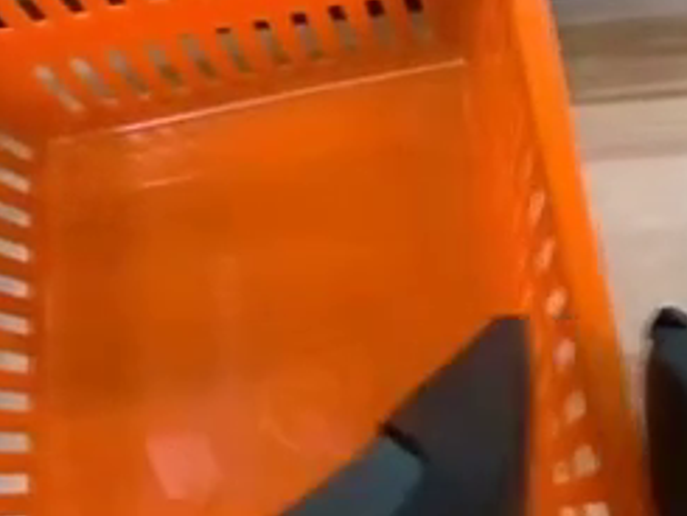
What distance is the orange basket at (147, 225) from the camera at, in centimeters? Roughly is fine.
17cm
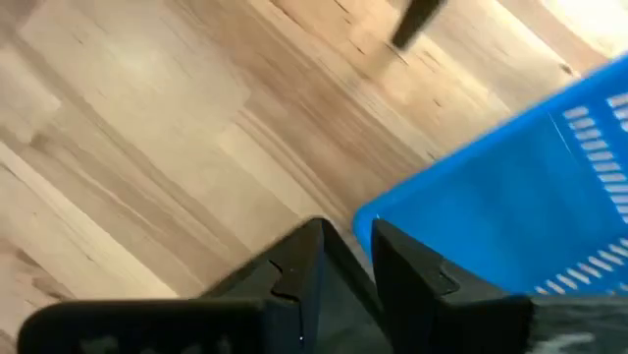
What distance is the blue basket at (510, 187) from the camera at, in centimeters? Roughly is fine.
19cm
